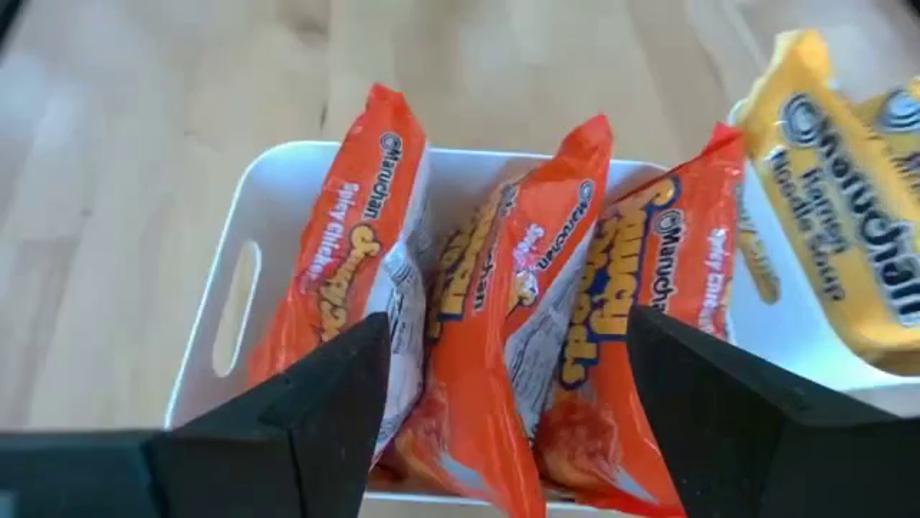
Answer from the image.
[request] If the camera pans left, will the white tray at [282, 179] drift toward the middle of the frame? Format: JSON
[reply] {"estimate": "yes"}
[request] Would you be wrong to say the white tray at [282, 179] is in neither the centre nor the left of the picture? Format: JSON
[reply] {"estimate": "yes"}
